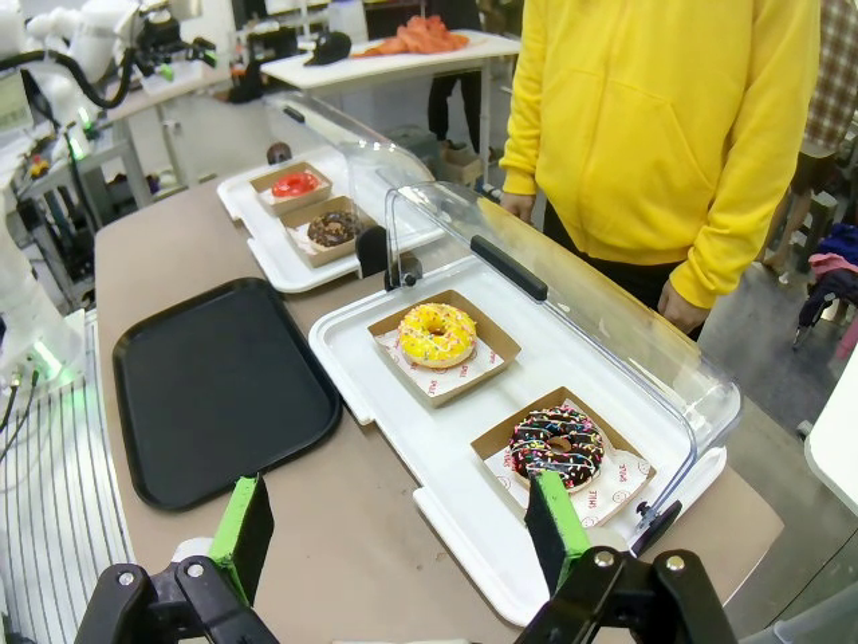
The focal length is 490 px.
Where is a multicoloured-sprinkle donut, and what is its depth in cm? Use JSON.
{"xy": [558, 439], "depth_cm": 45.0}
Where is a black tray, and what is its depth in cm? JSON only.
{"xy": [224, 392], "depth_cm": 56.5}
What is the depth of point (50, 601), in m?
0.450
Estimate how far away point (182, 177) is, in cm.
242.5
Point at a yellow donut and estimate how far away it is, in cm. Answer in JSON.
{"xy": [436, 332], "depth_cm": 58.3}
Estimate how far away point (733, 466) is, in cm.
131.8
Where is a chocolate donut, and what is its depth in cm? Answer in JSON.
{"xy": [338, 227], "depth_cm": 77.0}
